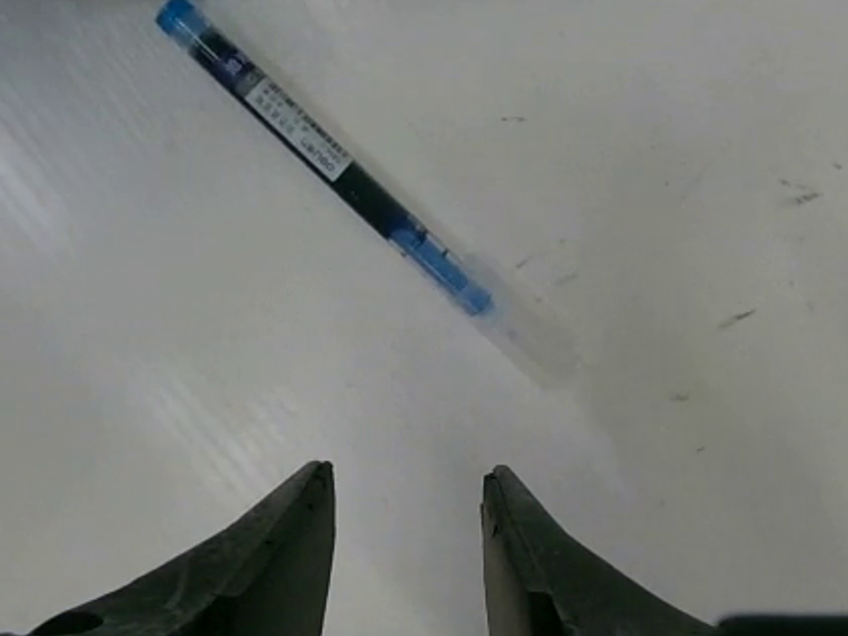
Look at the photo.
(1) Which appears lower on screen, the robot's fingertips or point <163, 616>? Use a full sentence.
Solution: Point <163, 616> is lower in the camera image.
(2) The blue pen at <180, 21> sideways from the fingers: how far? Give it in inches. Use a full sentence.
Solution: Laterally, the blue pen at <180, 21> lies away from the gripper tips by 2.3 in left.
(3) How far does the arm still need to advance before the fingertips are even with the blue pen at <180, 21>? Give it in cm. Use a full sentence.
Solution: Measured along the approach axis, the fingertips are short of the blue pen at <180, 21> by 10.9 cm.
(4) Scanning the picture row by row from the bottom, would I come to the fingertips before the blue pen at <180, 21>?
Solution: Yes.
